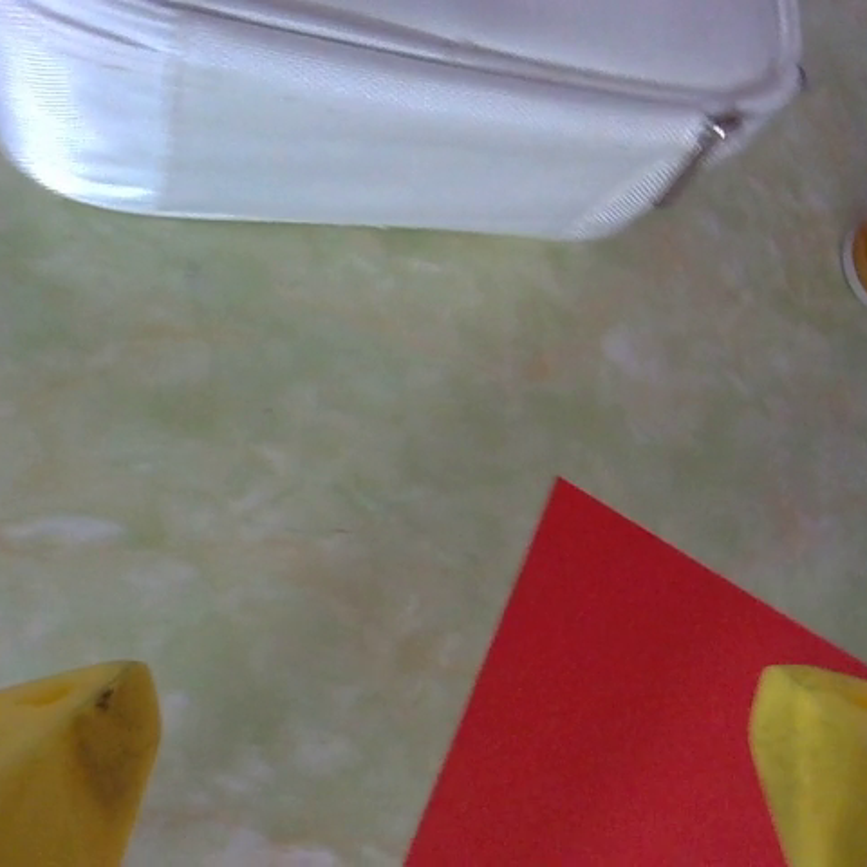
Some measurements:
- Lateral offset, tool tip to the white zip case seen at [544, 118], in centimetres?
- Right by 2.4cm
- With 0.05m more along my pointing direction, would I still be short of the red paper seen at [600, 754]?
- Yes
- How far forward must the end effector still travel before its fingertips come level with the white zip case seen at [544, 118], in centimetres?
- About 15.6cm
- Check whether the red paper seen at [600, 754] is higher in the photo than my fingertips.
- No
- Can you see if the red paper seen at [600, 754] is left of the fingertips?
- No
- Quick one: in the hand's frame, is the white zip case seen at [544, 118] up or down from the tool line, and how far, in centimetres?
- Up by 5.2cm
